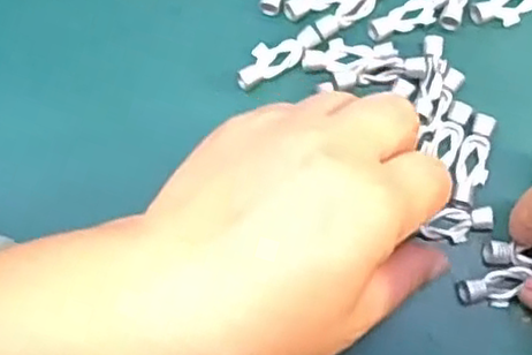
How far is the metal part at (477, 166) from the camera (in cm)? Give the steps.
Edges: (486, 114), (462, 206)
Physical span ≈ 3.7 cm
Span in pixels = √((486 - 462)² + (206 - 114)²) = 95 px
Focal length ≈ 750 px
Distance = focal length × physical span / span in pixels = 750 × 3.7 / 95 = 29.2 cm
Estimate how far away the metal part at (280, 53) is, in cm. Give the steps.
Edges: (237, 76), (320, 34)
Physical span ≈ 3.8 cm
Span in pixels = √((320 - 237)² + (76 - 34)²) = 93 px
Distance = focal length × physical span / span in pixels = 750 × 3.8 / 93 = 30.6 cm
